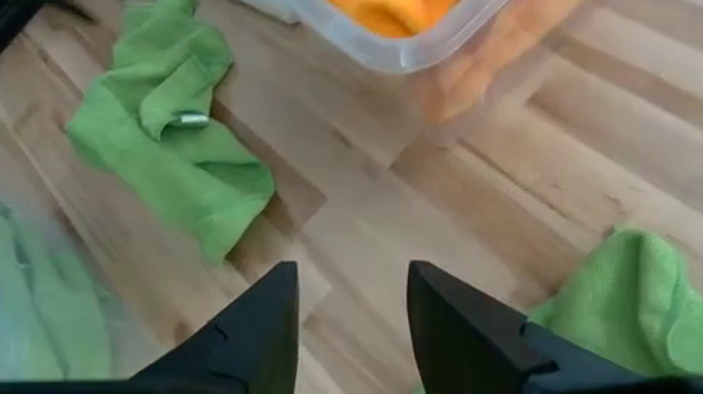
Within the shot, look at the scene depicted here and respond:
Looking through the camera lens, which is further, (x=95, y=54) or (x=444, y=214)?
(x=95, y=54)

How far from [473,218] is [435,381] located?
24.5 cm

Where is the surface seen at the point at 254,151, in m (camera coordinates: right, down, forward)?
(-0.080, -0.037, 0.391)

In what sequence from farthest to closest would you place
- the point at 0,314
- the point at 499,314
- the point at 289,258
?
the point at 289,258 → the point at 0,314 → the point at 499,314

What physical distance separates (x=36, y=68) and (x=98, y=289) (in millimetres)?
290

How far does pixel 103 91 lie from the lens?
15.22 inches

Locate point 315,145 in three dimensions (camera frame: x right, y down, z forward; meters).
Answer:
(-0.029, -0.040, 0.377)

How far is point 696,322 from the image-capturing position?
24.0cm

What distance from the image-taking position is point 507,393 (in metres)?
0.06

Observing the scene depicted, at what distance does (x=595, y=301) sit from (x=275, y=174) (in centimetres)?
23.4

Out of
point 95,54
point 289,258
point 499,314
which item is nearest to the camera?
point 499,314

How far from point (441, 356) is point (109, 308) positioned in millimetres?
374

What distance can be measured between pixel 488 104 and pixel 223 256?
217 mm

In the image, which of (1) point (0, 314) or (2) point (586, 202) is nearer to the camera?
(1) point (0, 314)

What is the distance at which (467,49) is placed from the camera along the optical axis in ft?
0.85

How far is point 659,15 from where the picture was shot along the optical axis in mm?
333

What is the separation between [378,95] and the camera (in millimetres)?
374

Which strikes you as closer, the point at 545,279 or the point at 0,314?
the point at 0,314

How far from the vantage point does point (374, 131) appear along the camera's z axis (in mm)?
366

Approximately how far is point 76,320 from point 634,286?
36.0cm

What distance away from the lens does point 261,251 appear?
1.187 ft

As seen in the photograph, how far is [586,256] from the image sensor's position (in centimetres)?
30.0

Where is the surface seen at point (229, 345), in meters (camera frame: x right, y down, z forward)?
(-0.017, 0.021, 0.066)
